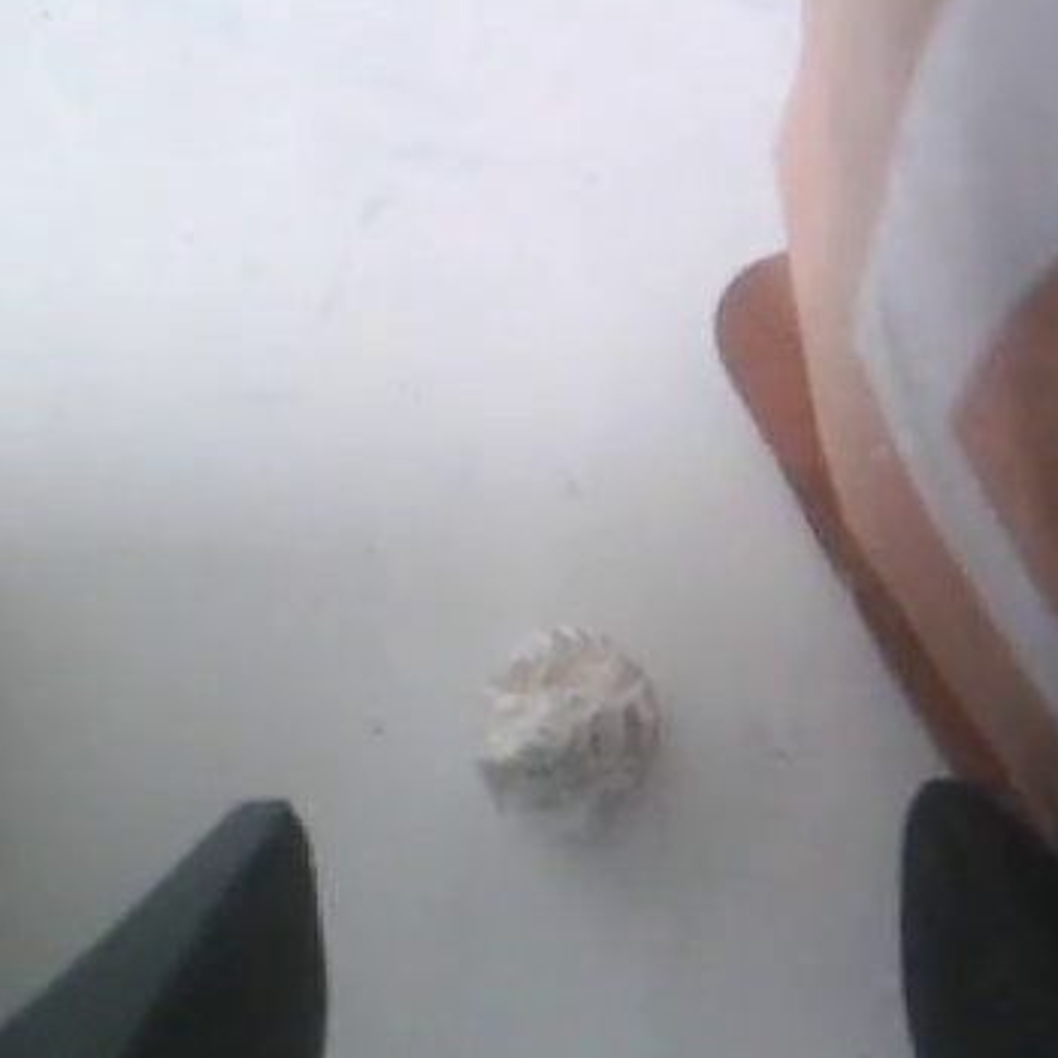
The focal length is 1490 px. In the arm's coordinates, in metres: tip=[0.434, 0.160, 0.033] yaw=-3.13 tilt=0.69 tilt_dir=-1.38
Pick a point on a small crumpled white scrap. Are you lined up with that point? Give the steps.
Small crumpled white scrap: at (569, 723)
Where the gripper would land if it went straight down: (599, 946)
Gap right in the image ≈ -0.003 m
Gap up in the image ≈ 0.022 m
Image right, in the arm's axes = (cos(yaw), sin(yaw)) = (cos(-3.13), sin(-3.13)) = (-1.000, -0.012)
Image up, in the arm's axes = (-sin(yaw), cos(yaw)) = (0.012, -1.000)
Move = gap right * image right + gap up * image up = -0.003 * (-1.000, -0.012) + 0.022 * (0.012, -1.000) = (0.003, -0.022) m
Goal = tip + move = (0.434, 0.160) + (0.003, -0.022) = (0.437, 0.138) m
Distance to move = sqrt(0.003^2 + (-0.022)^2) = 0.022 m
Lined up (within 0.02 m)? 0.022 >= 0.02, so no
